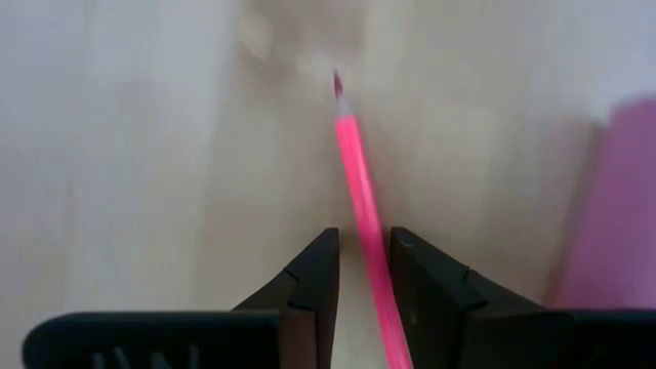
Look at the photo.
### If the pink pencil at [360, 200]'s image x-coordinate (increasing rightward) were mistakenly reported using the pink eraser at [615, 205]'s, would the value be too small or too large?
too large

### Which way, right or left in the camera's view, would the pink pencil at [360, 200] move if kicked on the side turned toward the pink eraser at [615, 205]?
left

